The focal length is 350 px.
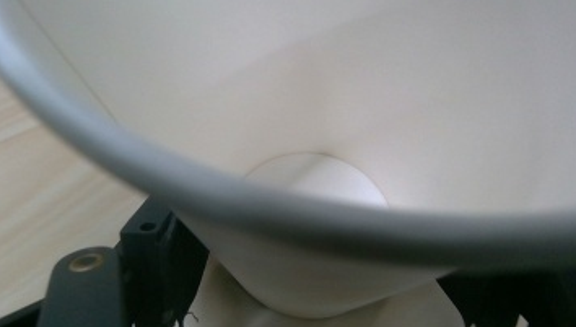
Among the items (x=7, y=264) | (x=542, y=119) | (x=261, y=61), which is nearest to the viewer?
(x=542, y=119)

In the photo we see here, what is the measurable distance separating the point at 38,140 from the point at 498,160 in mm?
150

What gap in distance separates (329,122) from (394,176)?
0.075 feet

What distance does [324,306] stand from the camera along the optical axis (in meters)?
0.08

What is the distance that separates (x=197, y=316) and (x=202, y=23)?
7.9 centimetres

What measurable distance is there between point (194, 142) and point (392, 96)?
0.162 feet

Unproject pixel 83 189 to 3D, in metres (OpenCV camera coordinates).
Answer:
(-0.072, 0.009, 0.122)

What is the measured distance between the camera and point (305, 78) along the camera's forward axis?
91 millimetres

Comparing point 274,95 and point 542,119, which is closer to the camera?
point 542,119

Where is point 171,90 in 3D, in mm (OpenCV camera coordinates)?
(-25, -16, 74)

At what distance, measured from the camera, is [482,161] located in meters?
0.07

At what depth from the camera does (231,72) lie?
0.276 ft

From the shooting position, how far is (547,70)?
2.56 inches

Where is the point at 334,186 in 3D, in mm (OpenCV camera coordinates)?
(13, 7, 102)

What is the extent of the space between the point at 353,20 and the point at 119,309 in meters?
0.07

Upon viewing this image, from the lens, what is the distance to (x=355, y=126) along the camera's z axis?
96mm

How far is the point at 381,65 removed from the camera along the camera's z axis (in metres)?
0.09

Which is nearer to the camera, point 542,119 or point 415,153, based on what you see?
point 542,119

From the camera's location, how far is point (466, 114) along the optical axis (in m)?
0.08

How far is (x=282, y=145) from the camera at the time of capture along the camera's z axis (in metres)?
0.10

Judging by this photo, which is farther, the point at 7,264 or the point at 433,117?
the point at 7,264

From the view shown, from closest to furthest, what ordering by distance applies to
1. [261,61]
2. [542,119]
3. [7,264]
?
[542,119] < [261,61] < [7,264]
